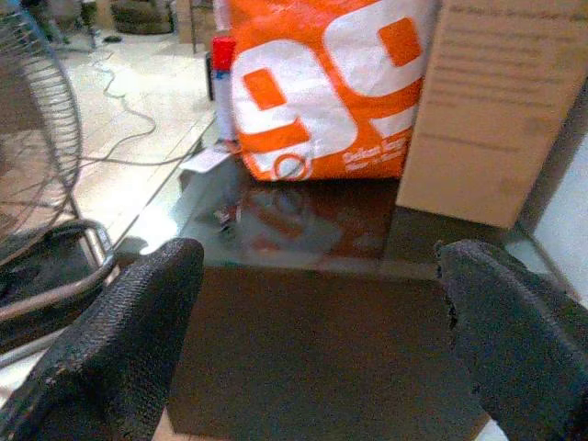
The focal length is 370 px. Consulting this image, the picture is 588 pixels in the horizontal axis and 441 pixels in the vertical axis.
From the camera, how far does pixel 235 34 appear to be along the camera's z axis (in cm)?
53.0

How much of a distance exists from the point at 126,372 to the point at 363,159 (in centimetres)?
53.3

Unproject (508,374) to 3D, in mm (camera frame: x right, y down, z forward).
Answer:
(42, 31, 73)

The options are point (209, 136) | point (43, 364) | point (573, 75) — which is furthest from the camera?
point (209, 136)

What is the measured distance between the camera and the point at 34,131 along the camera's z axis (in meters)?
0.500

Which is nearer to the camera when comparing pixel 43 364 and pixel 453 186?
pixel 43 364

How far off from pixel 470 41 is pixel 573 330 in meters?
0.449

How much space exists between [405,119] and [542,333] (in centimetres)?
50.4

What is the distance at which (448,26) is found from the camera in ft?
1.381

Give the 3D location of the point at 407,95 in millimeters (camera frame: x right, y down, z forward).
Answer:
(155, -166, 508)

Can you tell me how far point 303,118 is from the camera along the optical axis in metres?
0.540

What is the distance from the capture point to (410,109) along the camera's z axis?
0.521m

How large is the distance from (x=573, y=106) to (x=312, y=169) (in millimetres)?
341

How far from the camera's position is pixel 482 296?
0.268 feet

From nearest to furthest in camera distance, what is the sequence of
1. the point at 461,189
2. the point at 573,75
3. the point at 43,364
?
the point at 43,364
the point at 573,75
the point at 461,189

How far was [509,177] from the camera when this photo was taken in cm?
48.4

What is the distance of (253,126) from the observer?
56.6 cm

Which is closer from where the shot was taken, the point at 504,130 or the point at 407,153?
the point at 504,130

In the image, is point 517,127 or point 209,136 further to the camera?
point 209,136

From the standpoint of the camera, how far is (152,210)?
53.9 centimetres

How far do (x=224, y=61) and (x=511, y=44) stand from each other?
16.49 inches

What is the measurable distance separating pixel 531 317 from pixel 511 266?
1.5 cm

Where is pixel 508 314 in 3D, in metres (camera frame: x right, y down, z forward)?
(0.043, 0.020, 0.073)
